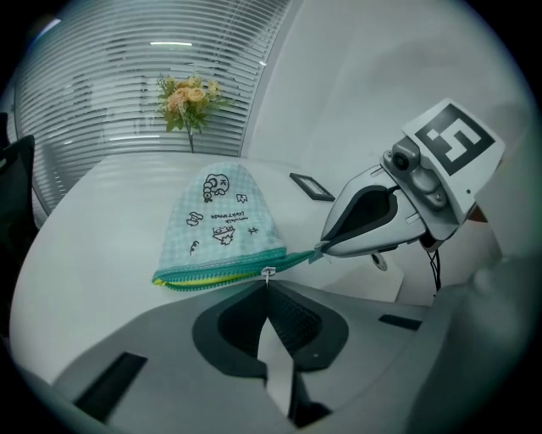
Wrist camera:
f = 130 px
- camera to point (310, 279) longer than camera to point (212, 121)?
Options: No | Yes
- No
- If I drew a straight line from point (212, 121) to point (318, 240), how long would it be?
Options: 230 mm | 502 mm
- 502 mm
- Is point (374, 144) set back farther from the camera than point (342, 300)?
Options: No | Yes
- Yes
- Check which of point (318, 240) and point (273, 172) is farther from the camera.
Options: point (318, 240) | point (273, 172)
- point (273, 172)
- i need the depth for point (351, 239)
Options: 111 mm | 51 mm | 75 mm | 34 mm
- 111 mm
